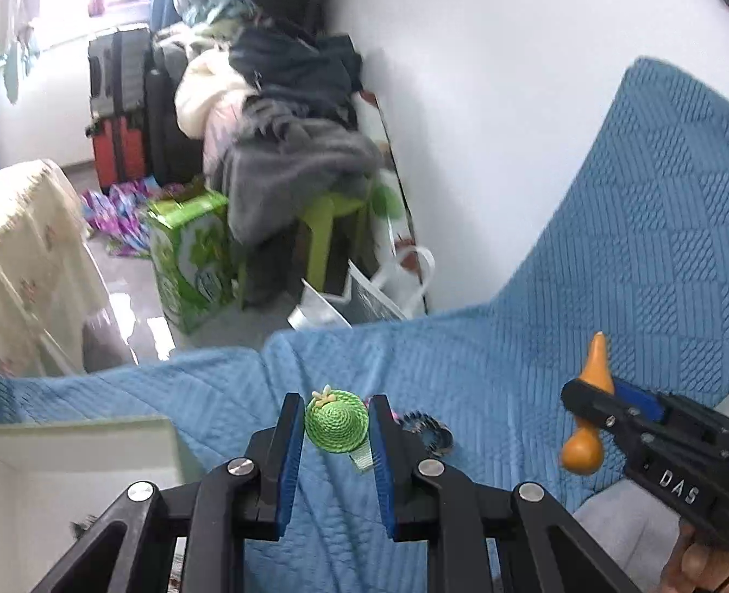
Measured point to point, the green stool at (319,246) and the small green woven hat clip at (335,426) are 62 cm apart.
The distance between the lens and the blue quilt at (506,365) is 47 cm.
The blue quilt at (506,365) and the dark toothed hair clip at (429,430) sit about 20 cm from each other.
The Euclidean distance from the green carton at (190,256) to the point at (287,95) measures 46 cm.
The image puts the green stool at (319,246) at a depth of 72 cm.
